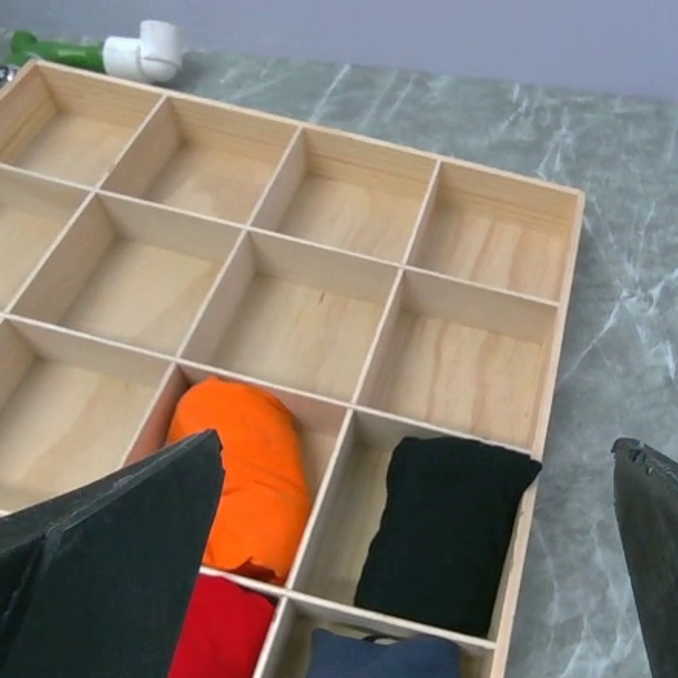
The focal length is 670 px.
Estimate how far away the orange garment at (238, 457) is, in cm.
38.2
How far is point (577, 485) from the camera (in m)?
0.431
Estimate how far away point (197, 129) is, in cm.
52.9
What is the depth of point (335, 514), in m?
0.399
